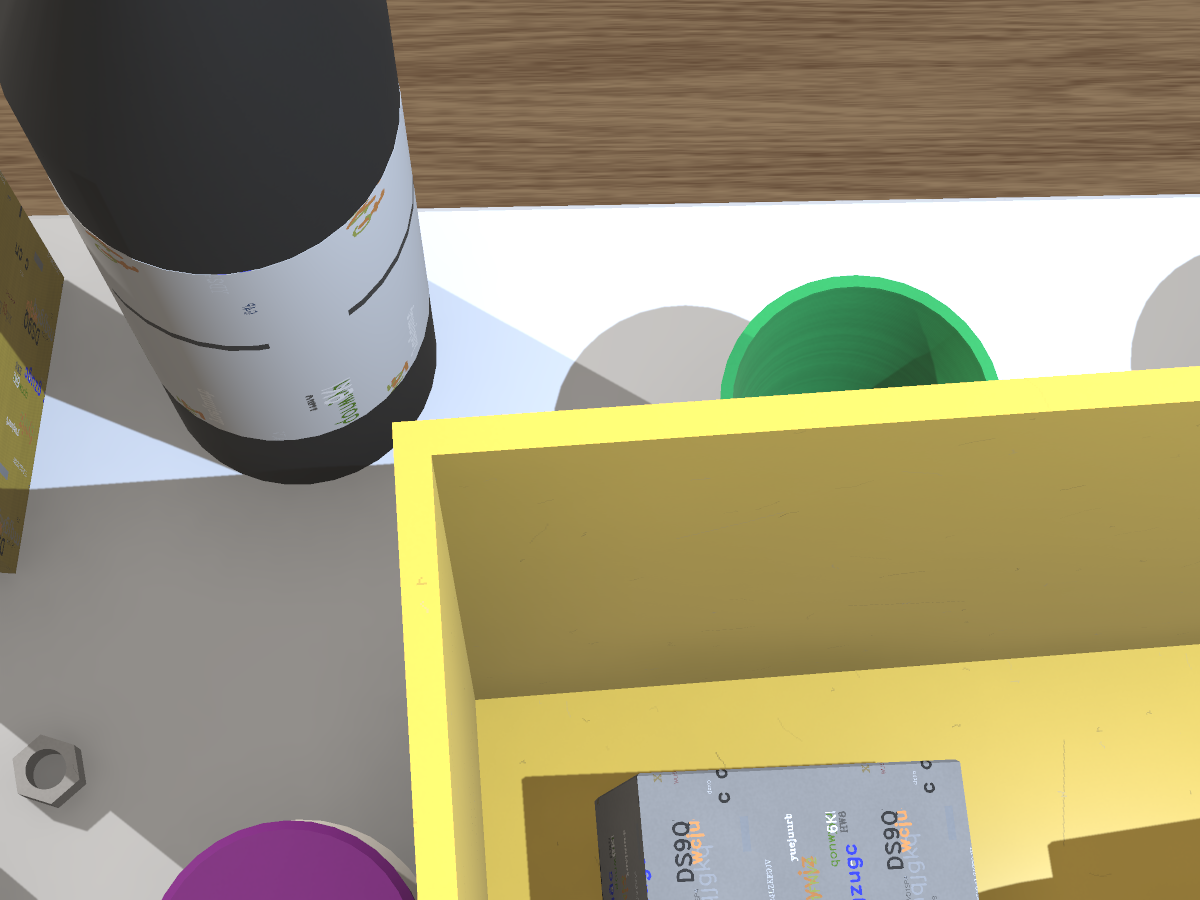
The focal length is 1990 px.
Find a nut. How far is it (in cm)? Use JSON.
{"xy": [30, 761], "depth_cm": 51.8}
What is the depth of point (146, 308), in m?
0.44
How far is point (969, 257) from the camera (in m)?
0.57
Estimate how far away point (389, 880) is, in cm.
39.2
